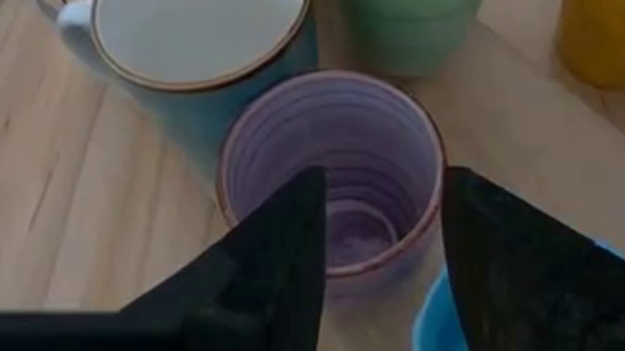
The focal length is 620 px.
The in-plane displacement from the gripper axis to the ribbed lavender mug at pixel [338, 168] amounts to 1.1 centimeters left and 7.8 centimeters down.
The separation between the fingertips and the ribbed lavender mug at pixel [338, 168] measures 18.4 centimeters.
